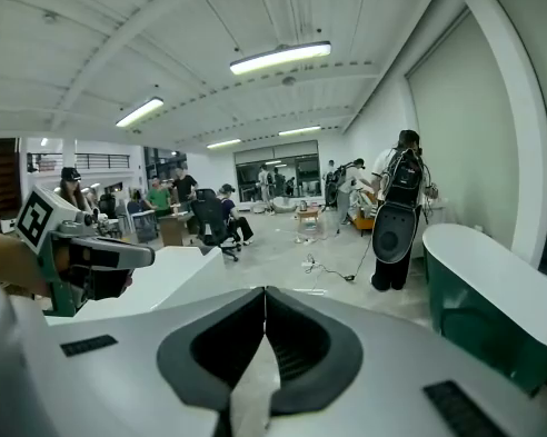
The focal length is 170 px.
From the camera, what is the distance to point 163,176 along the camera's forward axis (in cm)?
446.1

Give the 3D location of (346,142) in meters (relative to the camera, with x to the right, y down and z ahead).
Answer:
(2.105, -2.133, 4.319)

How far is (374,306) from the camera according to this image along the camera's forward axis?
50.70 inches

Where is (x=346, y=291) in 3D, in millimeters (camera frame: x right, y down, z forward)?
(726, 739, 1558)

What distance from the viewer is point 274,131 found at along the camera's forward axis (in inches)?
169.46

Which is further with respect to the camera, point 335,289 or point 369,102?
point 369,102

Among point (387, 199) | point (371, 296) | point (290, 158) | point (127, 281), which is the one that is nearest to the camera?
point (127, 281)

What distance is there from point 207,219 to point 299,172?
3229mm

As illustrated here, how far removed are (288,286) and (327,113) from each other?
13.668ft

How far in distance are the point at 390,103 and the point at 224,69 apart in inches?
105.93

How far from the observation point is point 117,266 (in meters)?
0.154

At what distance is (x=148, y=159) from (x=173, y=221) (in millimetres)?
3452

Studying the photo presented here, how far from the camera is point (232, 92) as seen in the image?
242.5 centimetres

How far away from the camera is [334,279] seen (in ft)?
5.872

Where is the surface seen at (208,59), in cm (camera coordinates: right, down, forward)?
(-84.7, -207.7, 156.6)

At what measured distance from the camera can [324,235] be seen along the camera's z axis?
3.212m

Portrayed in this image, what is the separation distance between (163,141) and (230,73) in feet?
10.483

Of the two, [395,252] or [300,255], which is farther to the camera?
[300,255]

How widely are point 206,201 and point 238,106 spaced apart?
2.404 metres

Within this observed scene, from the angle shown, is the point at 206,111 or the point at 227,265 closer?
the point at 227,265

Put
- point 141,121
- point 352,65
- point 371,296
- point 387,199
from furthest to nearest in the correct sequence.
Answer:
1. point 141,121
2. point 352,65
3. point 371,296
4. point 387,199

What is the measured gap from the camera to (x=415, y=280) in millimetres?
1449

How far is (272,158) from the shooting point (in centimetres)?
459.4
